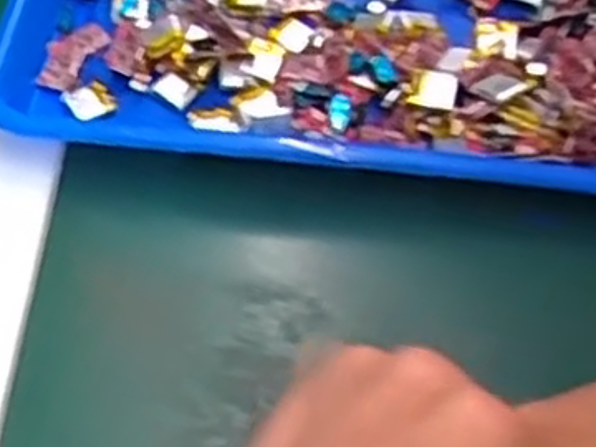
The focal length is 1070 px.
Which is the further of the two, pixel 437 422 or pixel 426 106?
pixel 426 106

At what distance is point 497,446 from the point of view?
0.27 m

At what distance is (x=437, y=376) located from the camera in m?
0.29

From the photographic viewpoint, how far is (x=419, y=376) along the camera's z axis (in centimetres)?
28.8

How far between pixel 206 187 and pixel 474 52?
140mm

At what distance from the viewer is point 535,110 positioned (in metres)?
0.49

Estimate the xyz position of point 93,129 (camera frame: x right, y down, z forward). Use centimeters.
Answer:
(-9.0, -4.2, 46.8)

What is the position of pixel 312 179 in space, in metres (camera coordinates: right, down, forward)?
(0.006, -0.019, 0.475)

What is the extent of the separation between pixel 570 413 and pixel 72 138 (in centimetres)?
23.5

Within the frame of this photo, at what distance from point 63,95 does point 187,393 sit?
167mm

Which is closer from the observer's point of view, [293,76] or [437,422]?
[437,422]

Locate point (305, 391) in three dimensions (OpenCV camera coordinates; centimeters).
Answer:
(0.2, 4.8, 30.8)

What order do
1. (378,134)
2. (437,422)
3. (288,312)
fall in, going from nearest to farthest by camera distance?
(437,422) → (288,312) → (378,134)

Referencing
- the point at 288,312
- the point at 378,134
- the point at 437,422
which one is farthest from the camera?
the point at 378,134

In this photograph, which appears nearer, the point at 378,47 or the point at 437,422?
the point at 437,422

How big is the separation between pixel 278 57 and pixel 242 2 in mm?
52

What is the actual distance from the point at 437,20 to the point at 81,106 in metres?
0.18

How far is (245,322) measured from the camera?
0.44 metres

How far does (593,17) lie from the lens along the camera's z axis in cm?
53.3

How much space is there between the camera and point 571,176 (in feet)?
1.51

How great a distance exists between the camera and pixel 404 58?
518 millimetres

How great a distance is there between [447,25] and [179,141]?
0.510 ft

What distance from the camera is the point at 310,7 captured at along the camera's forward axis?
54.6cm
